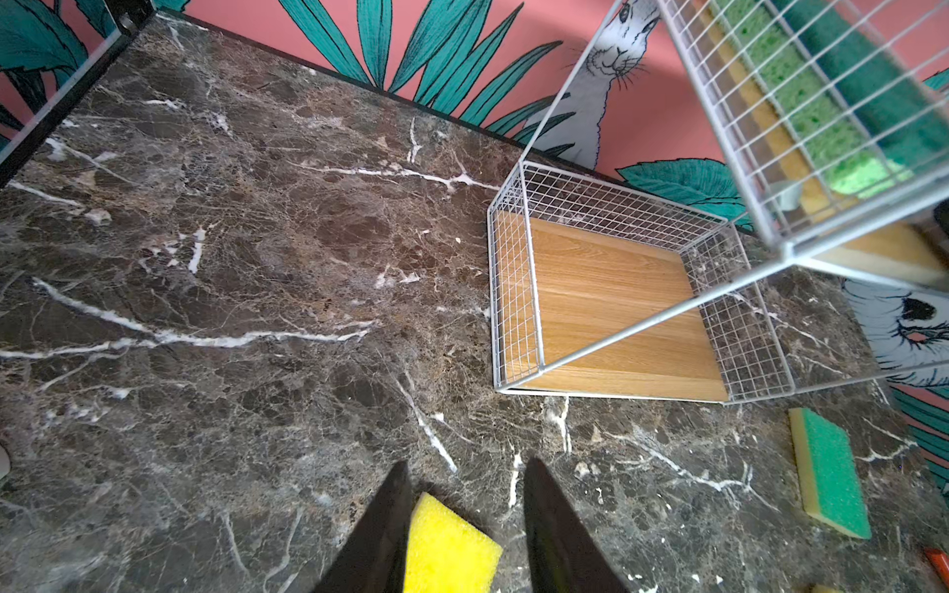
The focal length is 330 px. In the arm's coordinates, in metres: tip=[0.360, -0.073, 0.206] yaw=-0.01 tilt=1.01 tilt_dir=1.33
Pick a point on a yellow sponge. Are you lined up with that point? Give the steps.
Yellow sponge: at (446, 555)
Spot straight below the gripper: (374, 481)
Gap right in the image ≈ 0.052 m
Gap up in the image ≈ -0.042 m
Image right, in the arm's axes = (cos(yaw), sin(yaw)) = (cos(-0.01), sin(-0.01)) = (1.000, -0.010)
Image up, in the arm's axes = (-sin(yaw), cos(yaw)) = (0.010, 1.000)
Move = gap right × image right + gap up × image up = 0.052 × (1.000, -0.010) + (-0.042) × (0.010, 1.000) = (0.052, -0.043) m
Target = tip + move = (0.360, -0.073) + (0.052, -0.043) = (0.412, -0.116) m
Length of the move = √(0.052² + (-0.043)²) = 0.067 m
Lined up (within 0.02 m)? 0.067 ≥ 0.02, so no
